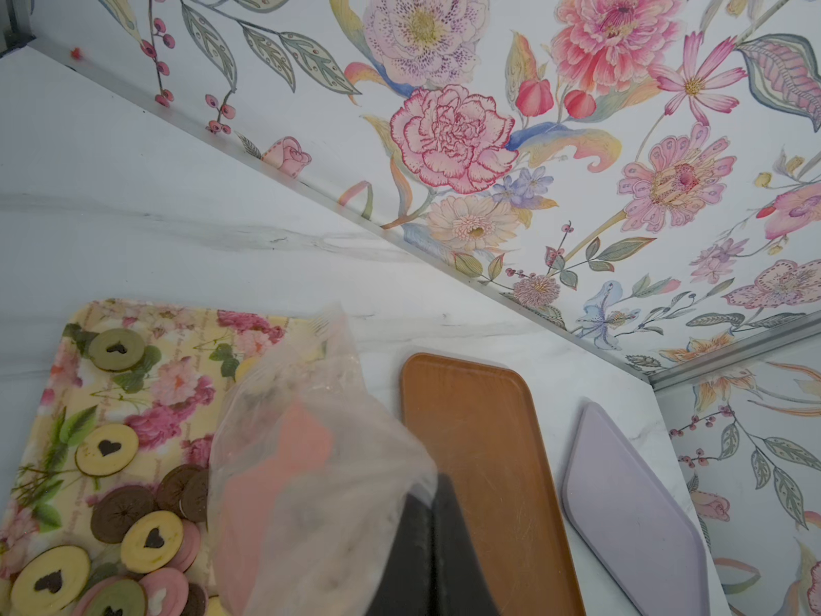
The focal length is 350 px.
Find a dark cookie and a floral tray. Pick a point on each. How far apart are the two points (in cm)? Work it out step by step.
Dark cookie: at (125, 505), depth ≈ 21.8 cm
Floral tray: at (204, 345), depth ≈ 29.4 cm
Offset in the image plane ≈ 8.6 cm
Depth offset = 29.4 − 21.8 = 7.6 cm
Distance = √(offset in the image plane² + depth offset²) = √(8.6² + 7.6²) = 11.5 cm
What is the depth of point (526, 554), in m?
0.384
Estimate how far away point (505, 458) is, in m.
0.431
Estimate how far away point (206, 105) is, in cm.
40.9
